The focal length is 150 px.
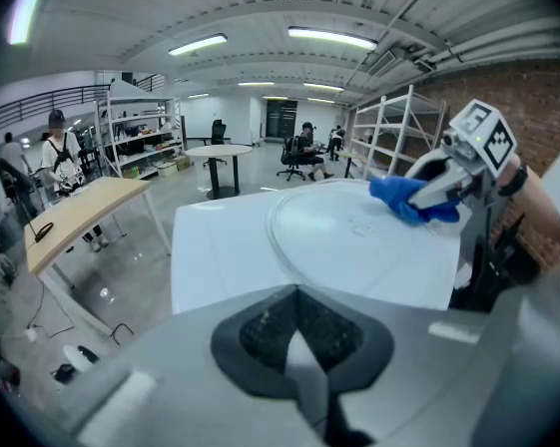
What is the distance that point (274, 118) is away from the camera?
17.504 feet

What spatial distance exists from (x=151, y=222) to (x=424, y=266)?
2468 millimetres

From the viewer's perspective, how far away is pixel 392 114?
2.233 meters

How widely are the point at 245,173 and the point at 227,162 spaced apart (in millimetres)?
1101

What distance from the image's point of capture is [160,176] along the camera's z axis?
2.951 meters

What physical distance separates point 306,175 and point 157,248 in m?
3.264

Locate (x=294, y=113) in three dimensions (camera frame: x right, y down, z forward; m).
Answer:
(0.563, -4.460, 5.110)

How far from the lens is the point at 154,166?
9.666ft

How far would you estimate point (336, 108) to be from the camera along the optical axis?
4.756 metres

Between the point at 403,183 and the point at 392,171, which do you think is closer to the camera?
the point at 403,183

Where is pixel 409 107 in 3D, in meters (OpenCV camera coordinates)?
(1.594, -1.415, 1.138)

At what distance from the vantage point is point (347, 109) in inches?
185.77

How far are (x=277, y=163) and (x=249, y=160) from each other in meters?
0.849

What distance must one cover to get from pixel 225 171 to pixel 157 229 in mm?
2582

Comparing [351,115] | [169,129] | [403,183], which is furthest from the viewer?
[351,115]

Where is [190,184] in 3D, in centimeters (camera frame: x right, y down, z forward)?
(-181.5, -76.5, 271.2)

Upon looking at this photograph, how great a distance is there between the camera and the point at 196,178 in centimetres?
297.4

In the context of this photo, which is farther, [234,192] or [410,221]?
[234,192]

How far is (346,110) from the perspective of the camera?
474.3cm

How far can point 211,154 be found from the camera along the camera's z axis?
1.669 metres

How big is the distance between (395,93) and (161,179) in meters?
5.781

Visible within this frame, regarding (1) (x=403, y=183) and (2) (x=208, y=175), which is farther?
(2) (x=208, y=175)

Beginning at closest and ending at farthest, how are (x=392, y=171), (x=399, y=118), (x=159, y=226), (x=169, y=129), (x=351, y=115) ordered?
(x=159, y=226) → (x=392, y=171) → (x=399, y=118) → (x=169, y=129) → (x=351, y=115)
